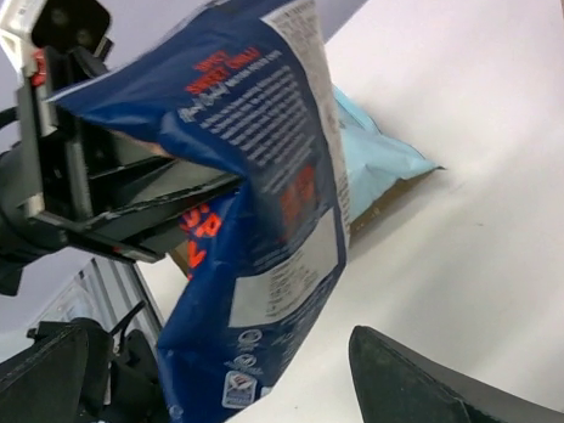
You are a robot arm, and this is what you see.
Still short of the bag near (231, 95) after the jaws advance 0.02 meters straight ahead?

yes

